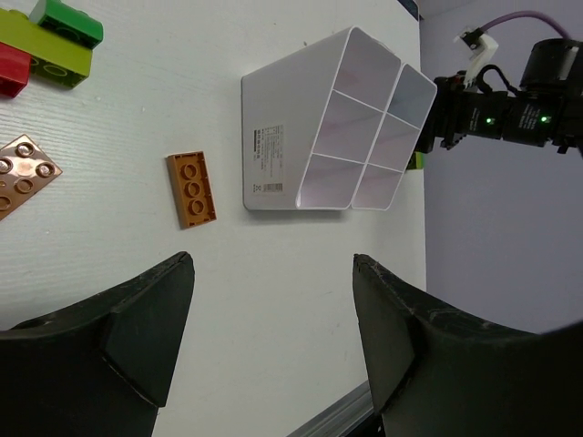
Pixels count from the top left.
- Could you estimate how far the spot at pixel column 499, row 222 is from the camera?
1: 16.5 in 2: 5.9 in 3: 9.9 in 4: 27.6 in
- 4
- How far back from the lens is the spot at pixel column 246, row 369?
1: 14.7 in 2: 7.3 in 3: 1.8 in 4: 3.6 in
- 1
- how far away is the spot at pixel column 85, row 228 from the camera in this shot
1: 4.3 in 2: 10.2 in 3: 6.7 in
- 2
